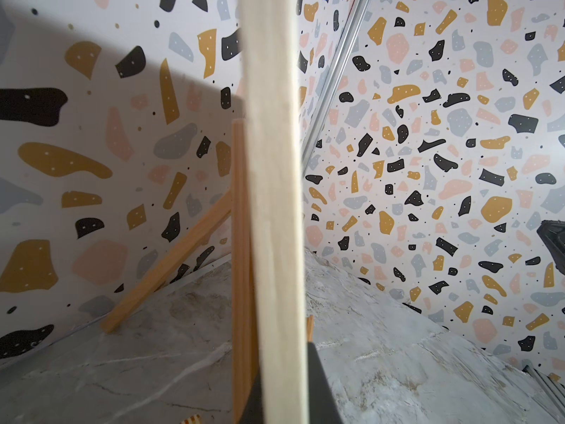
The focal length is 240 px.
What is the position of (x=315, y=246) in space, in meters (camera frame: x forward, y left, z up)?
(0.713, -0.101, -0.099)

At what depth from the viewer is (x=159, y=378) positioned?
0.24m

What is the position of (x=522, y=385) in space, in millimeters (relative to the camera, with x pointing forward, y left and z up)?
(459, -506, -340)

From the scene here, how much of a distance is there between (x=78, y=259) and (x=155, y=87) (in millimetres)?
182

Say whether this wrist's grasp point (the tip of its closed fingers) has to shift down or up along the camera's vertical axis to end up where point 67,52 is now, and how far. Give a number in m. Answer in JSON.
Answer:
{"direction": "up", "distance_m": 0.161}

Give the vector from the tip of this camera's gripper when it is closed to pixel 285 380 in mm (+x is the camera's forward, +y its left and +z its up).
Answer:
(-37, 5, 15)

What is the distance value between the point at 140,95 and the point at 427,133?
593 mm

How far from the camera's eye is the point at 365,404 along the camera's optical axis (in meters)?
0.29

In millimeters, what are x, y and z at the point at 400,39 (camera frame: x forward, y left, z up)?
(565, -282, 383)

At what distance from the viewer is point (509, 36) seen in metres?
0.50

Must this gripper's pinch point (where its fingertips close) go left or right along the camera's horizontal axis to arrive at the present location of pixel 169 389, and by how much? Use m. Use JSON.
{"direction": "left", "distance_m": 0.114}

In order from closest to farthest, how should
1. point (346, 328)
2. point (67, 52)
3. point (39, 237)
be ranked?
point (67, 52) → point (39, 237) → point (346, 328)

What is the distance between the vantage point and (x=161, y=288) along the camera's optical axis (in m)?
0.34

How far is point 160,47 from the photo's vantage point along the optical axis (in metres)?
0.24

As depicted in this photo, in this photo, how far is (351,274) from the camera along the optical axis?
622mm

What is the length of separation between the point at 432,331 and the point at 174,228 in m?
0.57

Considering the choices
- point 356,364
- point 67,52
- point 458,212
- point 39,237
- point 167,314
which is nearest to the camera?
point 67,52

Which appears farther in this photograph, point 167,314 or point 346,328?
point 346,328

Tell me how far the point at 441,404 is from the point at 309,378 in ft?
1.39

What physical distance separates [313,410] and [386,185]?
0.63m

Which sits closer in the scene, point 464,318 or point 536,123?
point 536,123

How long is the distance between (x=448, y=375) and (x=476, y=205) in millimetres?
359

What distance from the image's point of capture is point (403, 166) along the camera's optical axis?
0.59m

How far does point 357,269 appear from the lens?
67.4cm

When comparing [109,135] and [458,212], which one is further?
[458,212]

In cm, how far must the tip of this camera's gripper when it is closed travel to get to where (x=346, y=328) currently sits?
36.8

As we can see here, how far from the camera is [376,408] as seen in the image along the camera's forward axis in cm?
29.2
